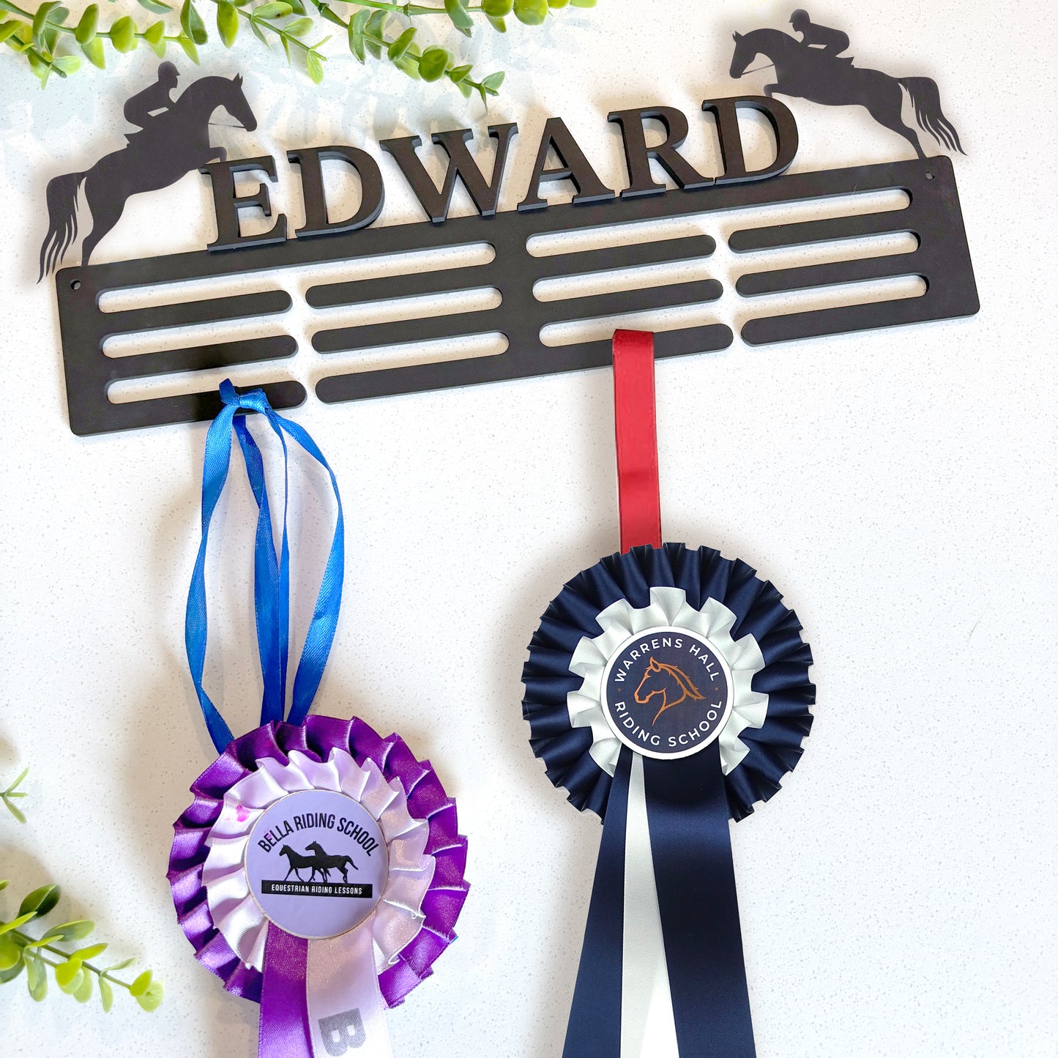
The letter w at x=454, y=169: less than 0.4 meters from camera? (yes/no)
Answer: no
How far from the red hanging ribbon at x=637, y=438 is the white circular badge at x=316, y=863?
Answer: approximately 0.198 meters
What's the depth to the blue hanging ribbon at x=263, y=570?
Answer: approximately 0.524 meters
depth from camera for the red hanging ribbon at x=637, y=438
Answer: approximately 0.535 meters
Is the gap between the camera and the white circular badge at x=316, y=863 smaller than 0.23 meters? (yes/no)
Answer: no
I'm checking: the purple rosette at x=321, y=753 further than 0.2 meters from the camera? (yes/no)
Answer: yes
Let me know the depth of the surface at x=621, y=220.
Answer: approximately 0.556 meters
